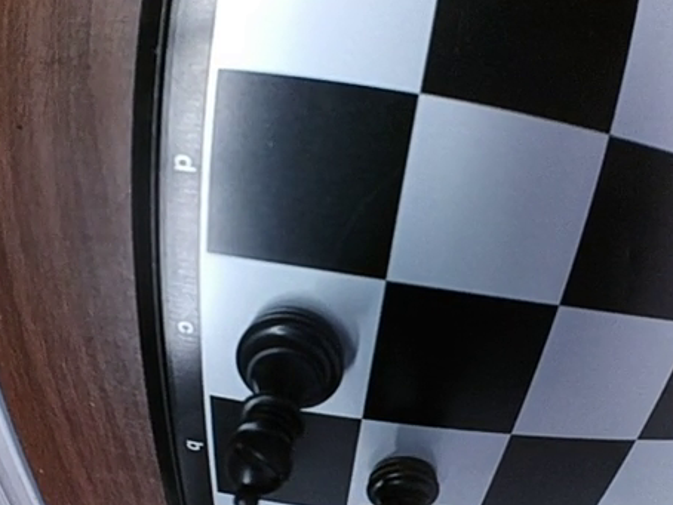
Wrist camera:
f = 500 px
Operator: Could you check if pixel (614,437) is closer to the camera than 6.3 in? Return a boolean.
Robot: True
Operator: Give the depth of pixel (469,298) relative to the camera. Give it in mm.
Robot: 84 mm.
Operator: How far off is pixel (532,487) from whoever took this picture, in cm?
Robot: 10.2 cm.
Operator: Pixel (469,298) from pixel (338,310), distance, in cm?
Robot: 2.3 cm.
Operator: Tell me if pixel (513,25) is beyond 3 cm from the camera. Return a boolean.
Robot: True
